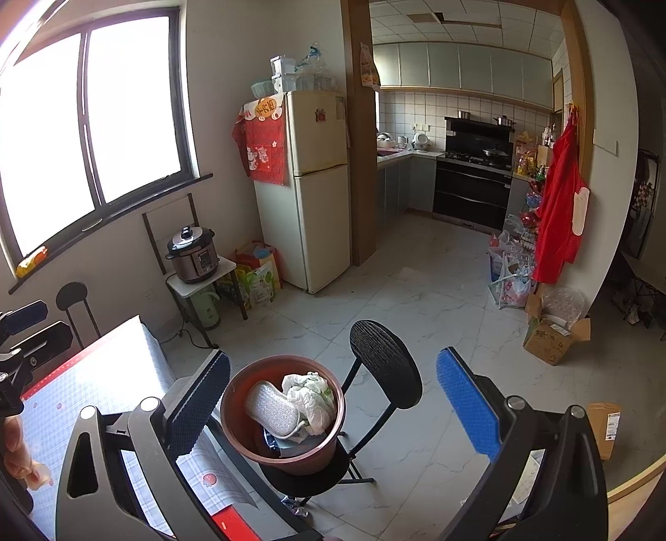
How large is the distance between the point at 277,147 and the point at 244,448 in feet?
4.738

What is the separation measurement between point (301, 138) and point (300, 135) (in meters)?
0.020

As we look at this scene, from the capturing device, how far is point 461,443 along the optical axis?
34.81 inches

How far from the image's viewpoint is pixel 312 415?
0.440 m

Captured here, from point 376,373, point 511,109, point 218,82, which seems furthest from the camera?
point 511,109

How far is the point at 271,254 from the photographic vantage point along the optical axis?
1.785m

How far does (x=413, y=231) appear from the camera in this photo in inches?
105.49

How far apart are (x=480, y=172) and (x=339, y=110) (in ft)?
6.039

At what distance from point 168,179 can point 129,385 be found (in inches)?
57.22

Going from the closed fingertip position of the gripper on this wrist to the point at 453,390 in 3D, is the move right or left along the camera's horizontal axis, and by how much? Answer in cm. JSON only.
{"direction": "right", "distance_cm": 5.0}

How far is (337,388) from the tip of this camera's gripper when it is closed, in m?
0.403

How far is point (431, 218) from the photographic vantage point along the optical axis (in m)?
2.948

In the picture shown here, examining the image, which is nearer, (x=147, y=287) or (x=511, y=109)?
(x=147, y=287)

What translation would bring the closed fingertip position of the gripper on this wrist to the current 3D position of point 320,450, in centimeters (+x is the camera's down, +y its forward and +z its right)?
(26.7, 24.6, -2.0)

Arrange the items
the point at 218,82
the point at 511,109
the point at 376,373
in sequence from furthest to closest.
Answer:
1. the point at 511,109
2. the point at 218,82
3. the point at 376,373

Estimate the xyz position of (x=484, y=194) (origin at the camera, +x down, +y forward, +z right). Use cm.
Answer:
(-92.5, 240.2, 172.0)

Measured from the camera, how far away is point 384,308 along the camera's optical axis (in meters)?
1.705

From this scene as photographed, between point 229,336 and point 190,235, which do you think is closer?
point 190,235

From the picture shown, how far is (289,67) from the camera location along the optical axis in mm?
1096

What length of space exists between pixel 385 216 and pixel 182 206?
201.3cm

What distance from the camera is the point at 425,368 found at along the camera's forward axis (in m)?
1.279

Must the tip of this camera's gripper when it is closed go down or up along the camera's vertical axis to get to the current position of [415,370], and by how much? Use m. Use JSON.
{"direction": "down", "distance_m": 0.140}

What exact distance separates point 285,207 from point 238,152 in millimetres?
581

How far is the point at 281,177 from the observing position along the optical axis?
4.673 feet

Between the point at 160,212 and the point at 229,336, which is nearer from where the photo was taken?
the point at 160,212

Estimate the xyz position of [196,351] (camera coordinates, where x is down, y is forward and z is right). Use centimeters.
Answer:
(47.1, 142.6, -86.2)

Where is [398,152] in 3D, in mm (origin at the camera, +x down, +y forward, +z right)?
(-1447, 2661, 778)
